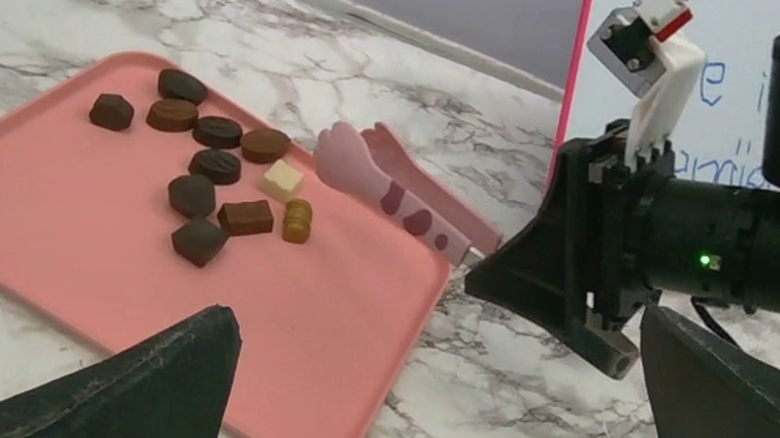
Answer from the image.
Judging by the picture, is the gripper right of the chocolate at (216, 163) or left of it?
right
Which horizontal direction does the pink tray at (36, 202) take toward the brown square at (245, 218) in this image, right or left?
right
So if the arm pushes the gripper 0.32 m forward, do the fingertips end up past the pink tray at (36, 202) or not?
yes
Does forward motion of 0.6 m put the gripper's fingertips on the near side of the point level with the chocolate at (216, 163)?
no
